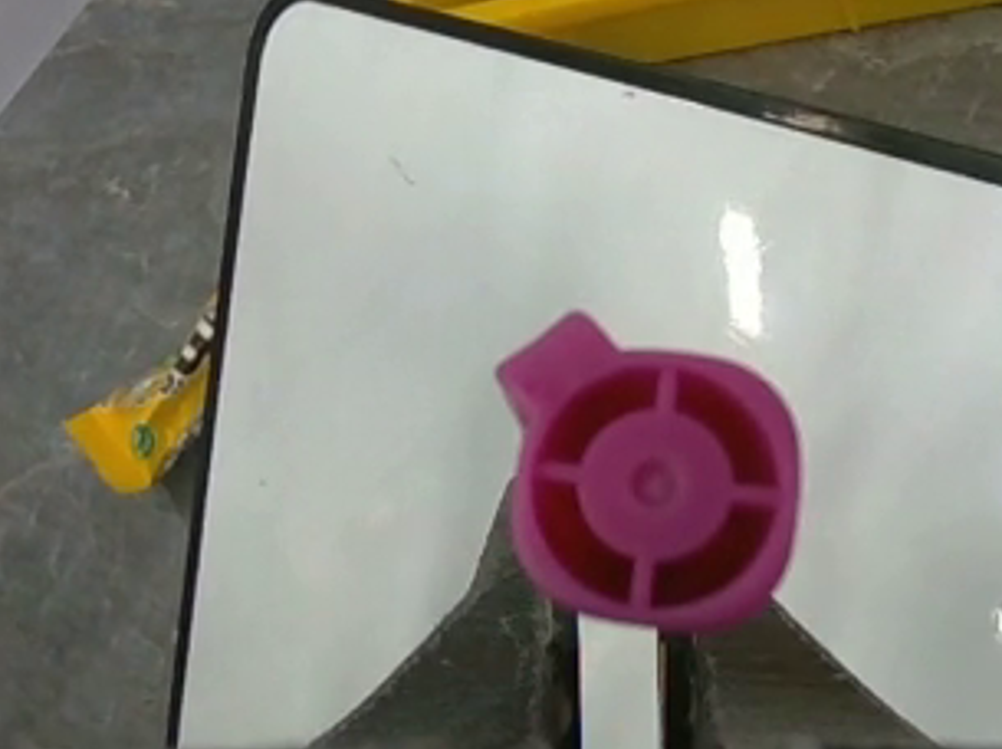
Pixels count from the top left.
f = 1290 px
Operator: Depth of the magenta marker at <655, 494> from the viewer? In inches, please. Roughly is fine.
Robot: 3 in
